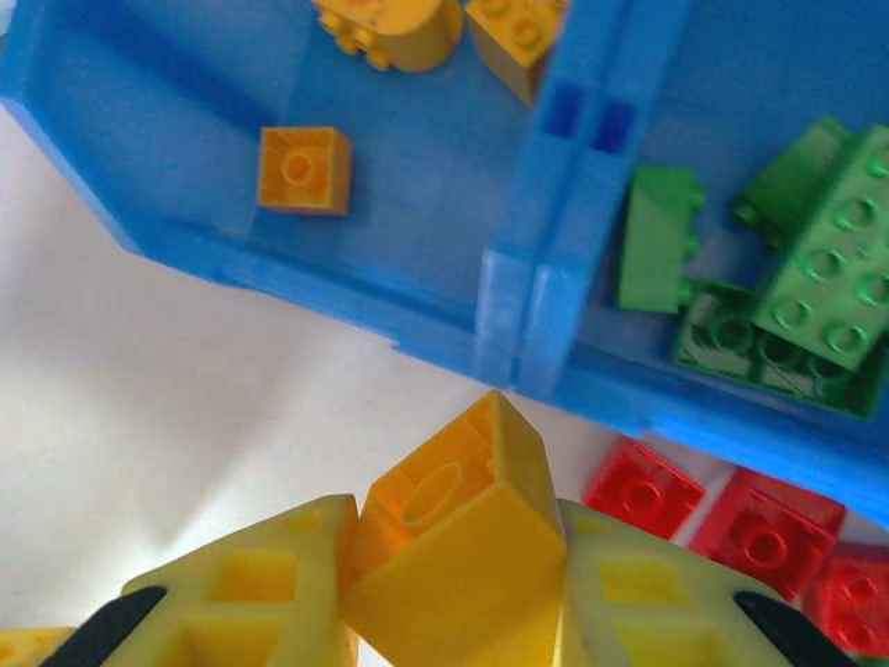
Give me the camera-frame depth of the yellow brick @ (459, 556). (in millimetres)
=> ~72 mm
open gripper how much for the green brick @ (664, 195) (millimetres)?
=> ~25 mm
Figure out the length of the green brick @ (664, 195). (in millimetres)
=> ~48 mm
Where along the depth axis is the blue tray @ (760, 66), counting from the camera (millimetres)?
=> ~202 mm
